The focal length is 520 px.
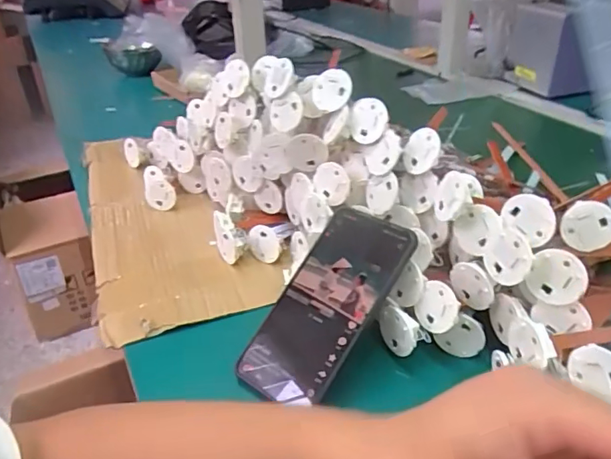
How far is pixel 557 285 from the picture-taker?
352 mm

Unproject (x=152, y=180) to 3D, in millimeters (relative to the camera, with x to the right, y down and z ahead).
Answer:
(-178, -57, 601)

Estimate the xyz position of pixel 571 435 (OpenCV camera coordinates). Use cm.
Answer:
(9.0, 7.0, 17.5)

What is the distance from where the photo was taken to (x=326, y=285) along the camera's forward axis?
1.322ft

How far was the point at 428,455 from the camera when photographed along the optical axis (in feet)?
0.622

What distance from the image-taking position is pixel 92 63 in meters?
1.126

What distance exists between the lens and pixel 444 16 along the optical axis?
108.6cm

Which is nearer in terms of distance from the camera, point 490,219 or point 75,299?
point 490,219

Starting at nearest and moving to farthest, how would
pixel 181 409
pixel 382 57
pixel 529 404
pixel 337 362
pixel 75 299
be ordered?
pixel 529 404
pixel 181 409
pixel 337 362
pixel 382 57
pixel 75 299

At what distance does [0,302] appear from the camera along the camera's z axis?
1464 mm

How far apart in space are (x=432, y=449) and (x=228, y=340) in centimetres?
29.7

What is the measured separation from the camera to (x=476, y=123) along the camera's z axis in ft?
3.141

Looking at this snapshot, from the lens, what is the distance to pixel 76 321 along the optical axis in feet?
4.586

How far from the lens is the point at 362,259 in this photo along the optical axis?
1.324ft

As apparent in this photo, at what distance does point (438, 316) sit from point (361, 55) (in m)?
0.971

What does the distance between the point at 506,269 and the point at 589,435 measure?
19.8 cm

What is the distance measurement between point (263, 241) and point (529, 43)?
713 mm

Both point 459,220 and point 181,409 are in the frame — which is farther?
point 459,220

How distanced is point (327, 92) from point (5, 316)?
1.307 metres

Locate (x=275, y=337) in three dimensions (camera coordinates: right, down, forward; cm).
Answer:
(-2.4, 8.4, 40.1)

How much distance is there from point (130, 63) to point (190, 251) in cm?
61.6

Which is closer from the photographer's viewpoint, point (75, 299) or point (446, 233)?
point (446, 233)

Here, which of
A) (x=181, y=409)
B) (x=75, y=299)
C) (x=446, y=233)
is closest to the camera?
(x=181, y=409)
